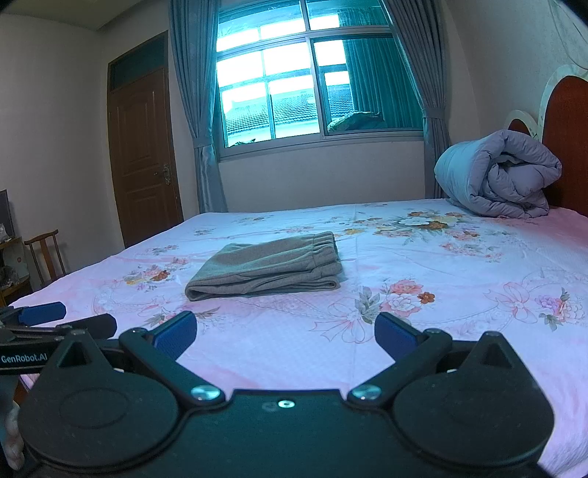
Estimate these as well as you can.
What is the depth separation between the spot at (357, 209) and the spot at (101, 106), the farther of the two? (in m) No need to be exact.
0.8 m
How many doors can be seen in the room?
One door
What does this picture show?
It shows a bedroom with a large bed, a folded grey cloth and a rolled-up quilt on it, a curtained window and a door behind, and black and blue robot parts in the foreground.
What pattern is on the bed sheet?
The bed sheet has a floral pattern.
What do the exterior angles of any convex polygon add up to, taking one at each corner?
They add up to 360 degrees.
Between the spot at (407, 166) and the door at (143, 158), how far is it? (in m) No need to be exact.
2.2 m
